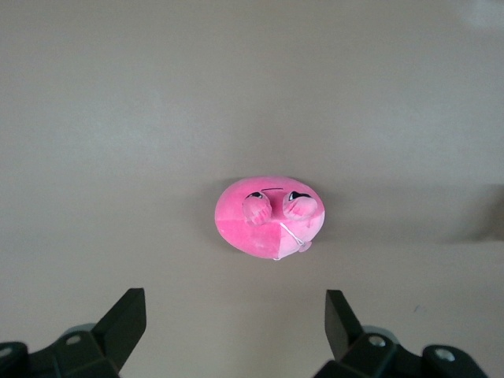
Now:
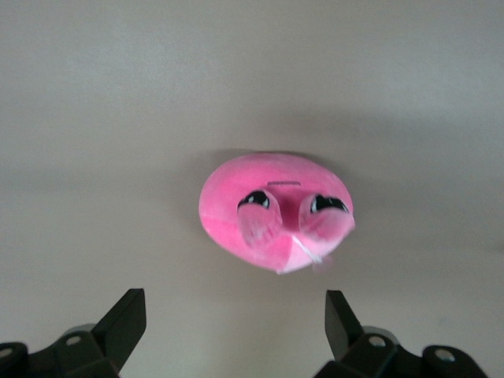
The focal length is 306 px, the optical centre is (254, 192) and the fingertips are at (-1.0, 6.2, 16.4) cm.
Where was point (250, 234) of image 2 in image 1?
[251, 214]
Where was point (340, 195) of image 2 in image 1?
[312, 196]
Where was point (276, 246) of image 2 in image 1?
[270, 233]
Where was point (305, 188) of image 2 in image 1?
[286, 190]
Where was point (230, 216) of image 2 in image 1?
[238, 215]
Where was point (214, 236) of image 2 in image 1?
[227, 235]
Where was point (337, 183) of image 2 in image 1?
[310, 190]
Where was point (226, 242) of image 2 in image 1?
[236, 237]
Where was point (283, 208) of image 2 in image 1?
[273, 203]
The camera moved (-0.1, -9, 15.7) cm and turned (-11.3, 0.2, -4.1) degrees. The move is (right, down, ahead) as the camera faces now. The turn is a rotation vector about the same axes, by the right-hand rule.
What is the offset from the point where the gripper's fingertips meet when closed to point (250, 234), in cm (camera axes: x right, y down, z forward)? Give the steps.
In image 1: (251, 214)
Lens distortion: small
Without the rotation = (251, 214) rotated by (11.3, -0.2, 4.1) degrees = (251, 153)
Shift in y = 153 - 234 = -81 px
Pixels from centre = 153 - 192 = -39 px
Depth = (focal length * move down - pixels from centre * move ahead) / shift = (306 * (-9) - (-39) * 15.7) / (-81) = (-2754 - (-612.3)) / (-81) = -2141.7 / (-81) = 26.4 cm
Right of the camera = (x - centre x) * depth / focal length = (250 - 254) * 26.4 / 306 = -0.3 cm
Down from the camera = (y - centre y) * depth / focal length = (234 - 192) * 26.4 / 306 = 3.6 cm
From the fingertips = (right, down, depth) - fingertips = (-0.3, 3.6, 26.4) - (-1.0, 6.2, 16.4) = (0.7, -2.6, 10.0) cm
Between the fingers? no
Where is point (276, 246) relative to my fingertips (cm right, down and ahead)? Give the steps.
In image 1: (270, 233)
Lens distortion: small
Without the rotation = (270, 233) rotated by (11.3, -0.2, 4.1) degrees = (268, 173)
Shift in y = 173 - 246 = -73 px
Pixels from centre = 173 - 192 = -19 px
Depth = (focal length * move down - pixels from centre * move ahead) / shift = (306 * (-9) - (-19) * 15.7) / (-73) = (-2754 - (-298.3)) / (-73) = -2455.7 / (-73) = 33.6 cm
Right of the camera = (x - centre x) * depth / focal length = (276 - 254) * 33.6 / 306 = 2.4 cm
Down from the camera = (y - centre y) * depth / focal length = (246 - 192) * 33.6 / 306 = 5.9 cm
From the fingertips = (right, down, depth) - fingertips = (2.4, 5.9, 33.6) - (-1.0, 6.2, 16.4) = (3.4, -0.3, 17.2) cm
Between the fingers? no
